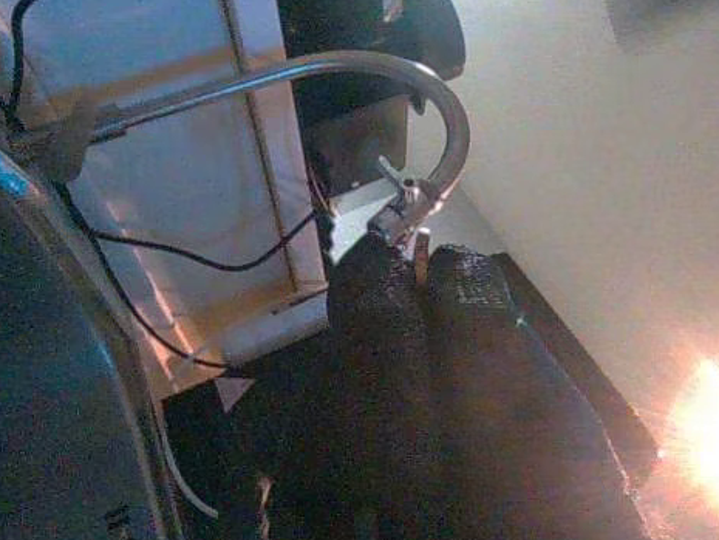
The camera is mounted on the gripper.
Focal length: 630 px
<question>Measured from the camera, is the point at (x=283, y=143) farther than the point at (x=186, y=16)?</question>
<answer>Yes</answer>
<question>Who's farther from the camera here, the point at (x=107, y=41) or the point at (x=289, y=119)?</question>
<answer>The point at (x=289, y=119)</answer>
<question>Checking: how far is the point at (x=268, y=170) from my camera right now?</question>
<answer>About 620 millimeters</answer>
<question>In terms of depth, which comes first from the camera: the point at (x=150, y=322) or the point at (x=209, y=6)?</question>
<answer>The point at (x=209, y=6)</answer>
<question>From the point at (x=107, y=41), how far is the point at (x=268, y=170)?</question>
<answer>About 201 millimeters</answer>
